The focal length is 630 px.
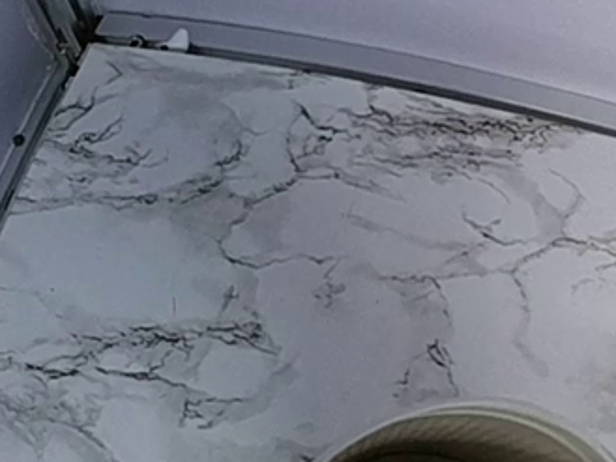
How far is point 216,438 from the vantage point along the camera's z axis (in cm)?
28.5

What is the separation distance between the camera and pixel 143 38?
40.3cm

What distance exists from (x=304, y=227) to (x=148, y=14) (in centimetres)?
20.5

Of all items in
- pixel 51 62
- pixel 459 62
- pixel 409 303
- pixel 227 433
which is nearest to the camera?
pixel 227 433

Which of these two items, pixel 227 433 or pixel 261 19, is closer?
pixel 227 433

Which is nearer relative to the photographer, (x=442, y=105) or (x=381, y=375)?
(x=381, y=375)

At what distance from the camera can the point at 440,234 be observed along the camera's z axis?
32.2 centimetres

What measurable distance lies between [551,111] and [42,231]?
0.999 ft

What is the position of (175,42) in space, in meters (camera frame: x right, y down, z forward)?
(-0.087, -0.123, 0.394)

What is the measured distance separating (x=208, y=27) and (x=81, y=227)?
0.158m

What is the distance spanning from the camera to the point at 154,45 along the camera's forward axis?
0.398 m

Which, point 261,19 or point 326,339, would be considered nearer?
point 326,339

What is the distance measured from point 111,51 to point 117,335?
0.190 meters

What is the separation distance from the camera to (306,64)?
1.239ft

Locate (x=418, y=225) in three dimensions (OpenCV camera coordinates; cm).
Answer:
(5.7, -0.3, 32.5)

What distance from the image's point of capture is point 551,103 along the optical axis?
1.175 ft

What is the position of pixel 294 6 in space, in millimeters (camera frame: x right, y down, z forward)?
(-9, -140, 379)

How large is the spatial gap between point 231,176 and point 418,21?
14.6 cm

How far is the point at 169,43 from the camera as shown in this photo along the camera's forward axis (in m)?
0.395

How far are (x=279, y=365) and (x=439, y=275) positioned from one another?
0.298 feet

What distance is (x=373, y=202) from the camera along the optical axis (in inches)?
13.03

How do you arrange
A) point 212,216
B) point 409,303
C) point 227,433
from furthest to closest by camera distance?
point 212,216 → point 409,303 → point 227,433

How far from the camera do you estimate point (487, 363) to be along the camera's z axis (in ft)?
0.959
